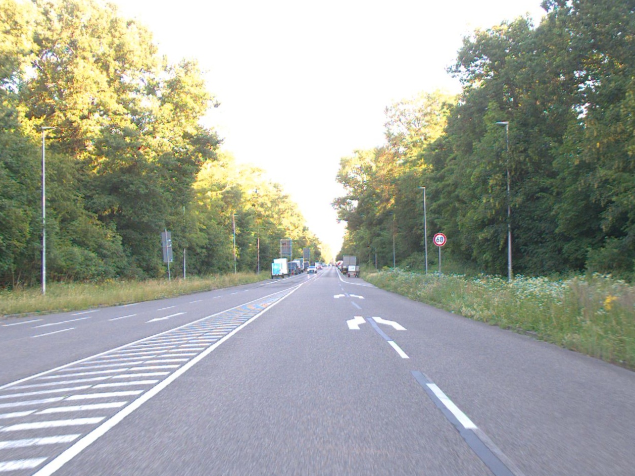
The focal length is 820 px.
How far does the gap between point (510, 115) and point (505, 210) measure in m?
10.1

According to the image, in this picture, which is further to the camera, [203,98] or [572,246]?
[203,98]

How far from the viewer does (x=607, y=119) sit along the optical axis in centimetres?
3370

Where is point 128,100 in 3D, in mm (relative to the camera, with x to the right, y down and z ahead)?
(-14006, -9752, 61259)

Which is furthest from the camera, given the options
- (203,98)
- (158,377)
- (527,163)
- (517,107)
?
(203,98)

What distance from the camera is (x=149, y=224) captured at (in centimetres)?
6507

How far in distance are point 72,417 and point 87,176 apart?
53976mm

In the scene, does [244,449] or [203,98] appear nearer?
[244,449]

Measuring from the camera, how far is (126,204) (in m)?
60.1

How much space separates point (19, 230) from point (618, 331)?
3391 cm

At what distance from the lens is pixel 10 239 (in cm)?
4107

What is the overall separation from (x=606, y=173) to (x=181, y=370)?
71.2 feet

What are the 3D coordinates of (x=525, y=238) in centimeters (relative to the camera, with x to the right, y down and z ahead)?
(1076, 3, 4189)

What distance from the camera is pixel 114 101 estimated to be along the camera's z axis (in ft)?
194

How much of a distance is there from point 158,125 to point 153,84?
157 inches

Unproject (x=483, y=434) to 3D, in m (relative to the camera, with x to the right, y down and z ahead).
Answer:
(1.58, 1.78, 7.68)

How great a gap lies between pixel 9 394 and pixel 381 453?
579 centimetres

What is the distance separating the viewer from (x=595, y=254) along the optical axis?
32.4m

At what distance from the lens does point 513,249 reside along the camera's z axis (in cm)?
4543

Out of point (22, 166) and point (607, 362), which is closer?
point (607, 362)

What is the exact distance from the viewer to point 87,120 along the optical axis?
65.2 metres

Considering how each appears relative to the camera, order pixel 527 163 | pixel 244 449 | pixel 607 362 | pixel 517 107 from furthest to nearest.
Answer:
pixel 517 107 → pixel 527 163 → pixel 607 362 → pixel 244 449

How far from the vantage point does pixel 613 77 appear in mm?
35123
